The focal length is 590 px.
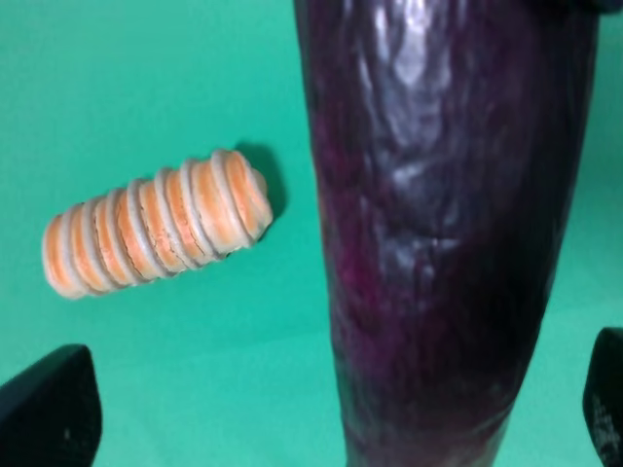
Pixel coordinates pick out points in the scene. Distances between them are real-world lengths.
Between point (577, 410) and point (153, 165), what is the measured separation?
0.297m

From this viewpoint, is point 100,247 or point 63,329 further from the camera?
point 63,329

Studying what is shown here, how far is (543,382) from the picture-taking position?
0.315 meters

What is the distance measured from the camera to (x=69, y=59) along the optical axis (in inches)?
17.51

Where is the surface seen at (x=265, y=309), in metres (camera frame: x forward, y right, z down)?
(0.365, -0.028, 0.049)

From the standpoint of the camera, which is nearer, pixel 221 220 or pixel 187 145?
pixel 221 220

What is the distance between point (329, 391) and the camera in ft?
1.131

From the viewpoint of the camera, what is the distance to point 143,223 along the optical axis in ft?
1.147

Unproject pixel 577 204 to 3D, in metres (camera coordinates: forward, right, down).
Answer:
(0.328, 0.147, -0.014)

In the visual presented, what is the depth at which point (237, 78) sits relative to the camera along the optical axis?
40.2cm

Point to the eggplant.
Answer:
(438,244)

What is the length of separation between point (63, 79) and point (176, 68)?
0.093 metres

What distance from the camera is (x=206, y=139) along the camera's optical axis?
1.307ft

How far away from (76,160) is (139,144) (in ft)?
0.167

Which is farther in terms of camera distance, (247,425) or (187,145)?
(187,145)

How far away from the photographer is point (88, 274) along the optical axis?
35.8 centimetres

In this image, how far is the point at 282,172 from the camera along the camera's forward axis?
379 millimetres

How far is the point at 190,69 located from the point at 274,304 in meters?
0.175
